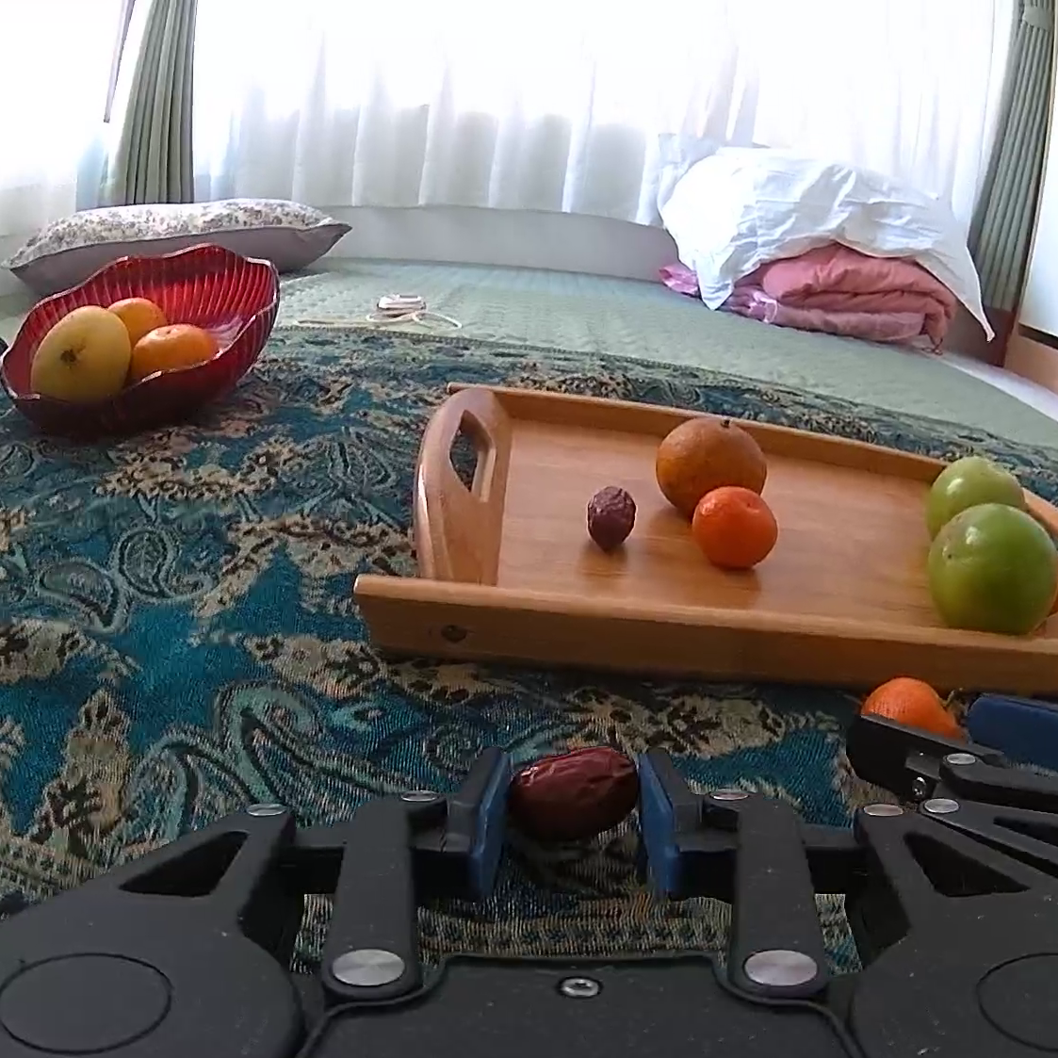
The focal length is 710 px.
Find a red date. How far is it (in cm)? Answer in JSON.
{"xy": [572, 792], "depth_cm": 13.9}
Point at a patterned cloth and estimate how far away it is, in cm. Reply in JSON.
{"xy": [111, 613], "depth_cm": 21.7}
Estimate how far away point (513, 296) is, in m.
1.085
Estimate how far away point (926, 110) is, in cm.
138.8
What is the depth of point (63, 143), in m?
0.978
